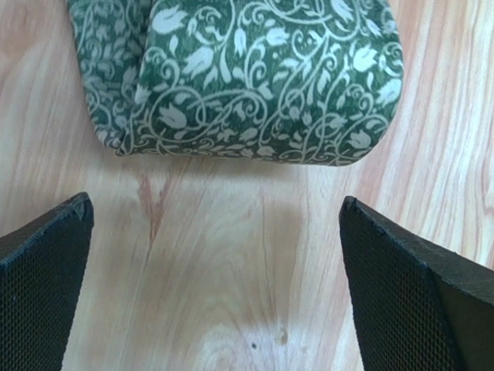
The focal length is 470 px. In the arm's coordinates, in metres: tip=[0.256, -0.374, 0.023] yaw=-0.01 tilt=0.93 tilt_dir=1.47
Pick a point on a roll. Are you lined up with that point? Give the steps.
Roll: pixel (238, 46)
Going straight down, the gripper lands at: (208, 204)
Gap right in the image ≈ 0.001 m
Gap up in the image ≈ 0.042 m
Image right, in the arm's axes = (cos(yaw), sin(yaw)) = (cos(-0.01), sin(-0.01)) = (1.000, -0.010)
Image up, in the arm's axes = (-sin(yaw), cos(yaw)) = (0.010, 1.000)
Move = gap right × image right + gap up × image up = 0.001 × (1.000, -0.010) + 0.042 × (0.010, 1.000) = (0.001, 0.042) m
Goal = tip + move = (0.256, -0.374) + (0.001, 0.042) = (0.257, -0.332) m
Length of the move = √(0.001² + 0.042²) = 0.042 m
Lined up (within 0.02 m)? 0.042 ≥ 0.02, so no
